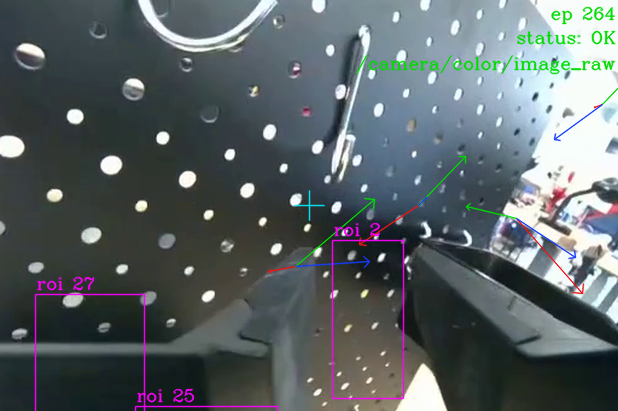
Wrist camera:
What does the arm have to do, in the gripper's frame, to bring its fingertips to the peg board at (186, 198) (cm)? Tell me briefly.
6.5 cm left, 0.7 cm up and 4.0 cm forward in the hand's frame.
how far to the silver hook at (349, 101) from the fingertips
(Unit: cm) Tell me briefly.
The fingertips are 8.5 cm from the silver hook at (349, 101).
